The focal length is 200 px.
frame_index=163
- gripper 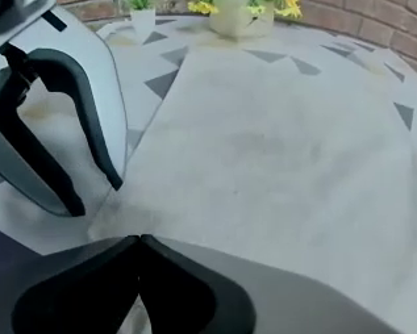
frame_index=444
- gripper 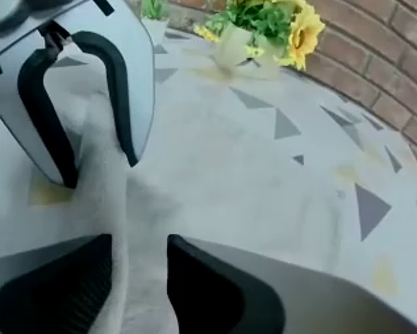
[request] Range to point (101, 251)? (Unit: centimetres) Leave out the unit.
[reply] 8.7
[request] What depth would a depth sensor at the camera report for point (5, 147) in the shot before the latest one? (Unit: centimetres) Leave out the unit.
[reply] 6.3
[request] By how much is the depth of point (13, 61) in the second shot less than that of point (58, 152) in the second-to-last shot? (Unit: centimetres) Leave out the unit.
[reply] 8.5
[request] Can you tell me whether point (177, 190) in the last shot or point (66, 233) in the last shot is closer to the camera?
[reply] point (66, 233) in the last shot
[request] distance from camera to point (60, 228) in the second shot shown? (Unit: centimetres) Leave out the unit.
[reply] 11.4
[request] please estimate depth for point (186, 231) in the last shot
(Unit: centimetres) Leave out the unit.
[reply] 15.0
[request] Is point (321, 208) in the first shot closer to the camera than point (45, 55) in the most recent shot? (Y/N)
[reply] N
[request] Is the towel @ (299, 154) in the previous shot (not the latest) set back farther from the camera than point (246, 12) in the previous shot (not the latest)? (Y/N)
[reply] N
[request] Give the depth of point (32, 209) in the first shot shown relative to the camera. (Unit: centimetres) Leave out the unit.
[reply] 11.1
